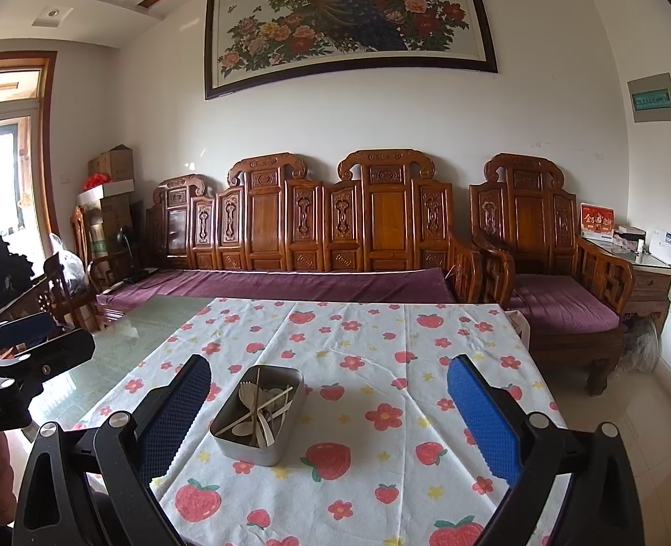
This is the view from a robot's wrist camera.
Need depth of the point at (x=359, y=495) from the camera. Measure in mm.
The camera is 335 mm from the point at (x=359, y=495).
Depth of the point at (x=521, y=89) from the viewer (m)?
Roughly 1.162 m from the viewpoint.
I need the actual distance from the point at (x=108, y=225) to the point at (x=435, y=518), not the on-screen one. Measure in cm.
Around 230.4 cm.
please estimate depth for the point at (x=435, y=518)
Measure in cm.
27.8 cm.
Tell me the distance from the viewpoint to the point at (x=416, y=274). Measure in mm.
Roughly 1418 mm from the viewpoint.
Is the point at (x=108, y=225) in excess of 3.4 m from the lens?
nope
